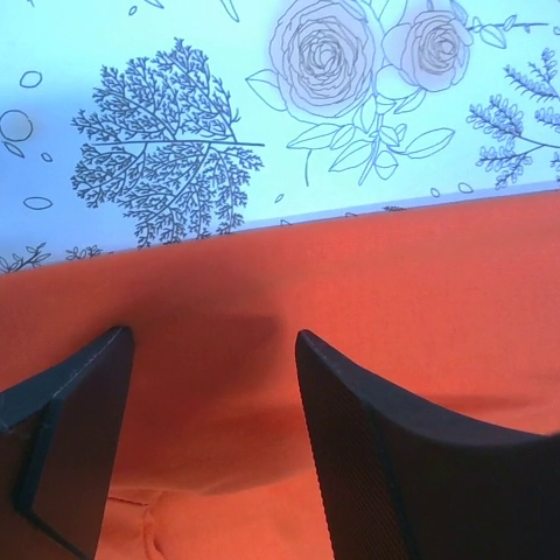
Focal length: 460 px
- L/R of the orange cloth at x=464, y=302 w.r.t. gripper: right
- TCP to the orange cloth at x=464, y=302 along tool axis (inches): 1.1
